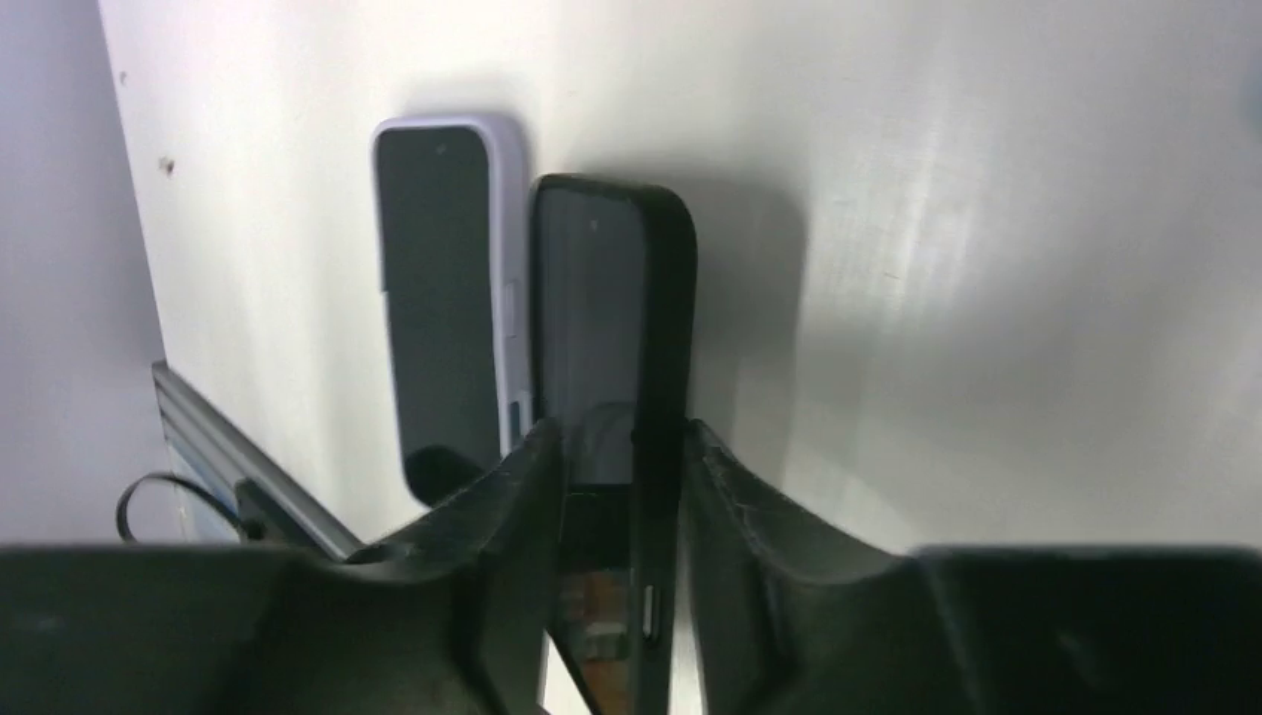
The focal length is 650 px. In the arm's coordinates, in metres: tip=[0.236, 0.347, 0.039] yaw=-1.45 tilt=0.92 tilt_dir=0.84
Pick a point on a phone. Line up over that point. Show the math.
Phone: pixel (448, 160)
Going straight down, the gripper lands at: (627, 429)
Offset right in the picture ≈ -0.086 m
Offset up in the picture ≈ 0.064 m
Picture right, in the arm's axes = (cos(yaw), sin(yaw)) = (cos(-1.45), sin(-1.45)) = (0.121, -0.993)
Picture up, in the arm's axes = (-sin(yaw), cos(yaw)) = (0.993, 0.121)
Move = offset right * picture right + offset up * picture up = -0.086 * (0.121, -0.993) + 0.064 * (0.993, 0.121) = (0.053, 0.093) m
New position = tip + move = (0.236, 0.347) + (0.053, 0.093) = (0.289, 0.440) m
Distance to move = sqrt(0.053^2 + 0.093^2) = 0.107 m
Lined up before the move (within 0.02 m)? 0.107 >= 0.02, so no
